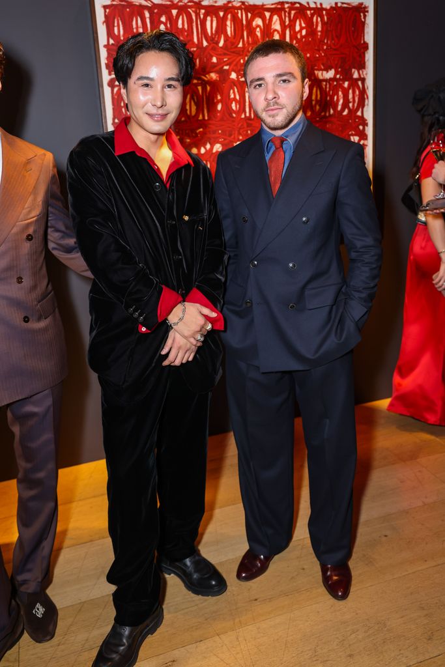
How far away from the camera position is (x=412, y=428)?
11.0ft

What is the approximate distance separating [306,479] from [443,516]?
2.08 feet

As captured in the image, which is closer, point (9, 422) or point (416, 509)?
point (9, 422)

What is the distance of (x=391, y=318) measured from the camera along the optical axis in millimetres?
3670

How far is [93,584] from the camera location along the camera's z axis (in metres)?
2.26

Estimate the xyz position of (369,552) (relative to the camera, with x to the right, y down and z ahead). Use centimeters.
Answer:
(57, 85, 235)

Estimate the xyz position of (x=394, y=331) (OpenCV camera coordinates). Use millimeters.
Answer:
(1047, -10, 3707)

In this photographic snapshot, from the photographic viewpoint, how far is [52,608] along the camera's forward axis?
2092mm

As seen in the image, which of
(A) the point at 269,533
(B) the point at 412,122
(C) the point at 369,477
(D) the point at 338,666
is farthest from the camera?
(B) the point at 412,122

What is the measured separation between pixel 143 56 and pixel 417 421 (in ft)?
8.27

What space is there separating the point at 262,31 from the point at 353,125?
2.24 feet

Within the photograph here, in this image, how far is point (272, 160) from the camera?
6.51ft

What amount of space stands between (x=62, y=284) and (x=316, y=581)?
5.75 ft

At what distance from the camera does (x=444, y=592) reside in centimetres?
212

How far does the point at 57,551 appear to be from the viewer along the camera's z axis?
2.47 meters

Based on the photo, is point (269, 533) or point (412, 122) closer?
point (269, 533)

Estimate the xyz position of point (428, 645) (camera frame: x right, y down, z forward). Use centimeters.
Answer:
(64, 97, 189)

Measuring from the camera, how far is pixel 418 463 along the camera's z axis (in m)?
2.99

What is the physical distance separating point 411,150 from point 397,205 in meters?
0.31

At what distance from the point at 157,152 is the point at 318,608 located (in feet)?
5.24

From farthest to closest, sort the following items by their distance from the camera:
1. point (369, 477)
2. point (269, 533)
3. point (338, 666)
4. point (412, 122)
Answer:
1. point (412, 122)
2. point (369, 477)
3. point (269, 533)
4. point (338, 666)

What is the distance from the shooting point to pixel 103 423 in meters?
1.88

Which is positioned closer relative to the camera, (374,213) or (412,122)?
(374,213)
